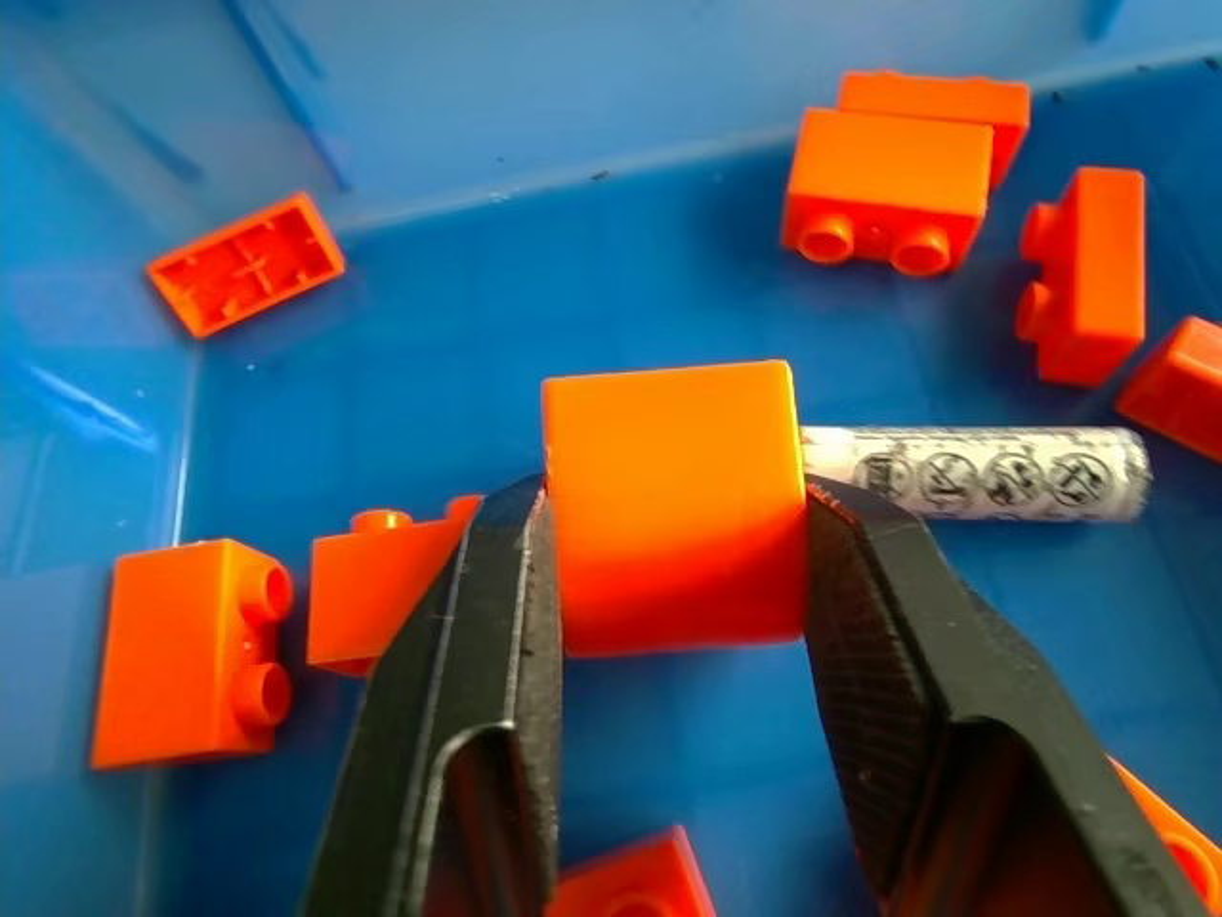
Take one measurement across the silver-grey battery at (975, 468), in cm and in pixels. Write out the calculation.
Actual size ≈ 1.4 cm
Edges: (975, 428), (975, 518)
Size in pixels = 518 - 428 = 90 px
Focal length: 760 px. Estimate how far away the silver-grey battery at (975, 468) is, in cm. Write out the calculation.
Distance = focal length * actual size / size in pixels = 760 * 1.4 / 90 = 11.8 cm
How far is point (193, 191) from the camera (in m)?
0.148
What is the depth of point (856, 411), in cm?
13.4
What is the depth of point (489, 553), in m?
0.077
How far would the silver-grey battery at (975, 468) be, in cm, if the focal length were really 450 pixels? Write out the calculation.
Distance = focal length * actual size / size in pixels = 450 * 1.4 / 90 = 7.0 cm
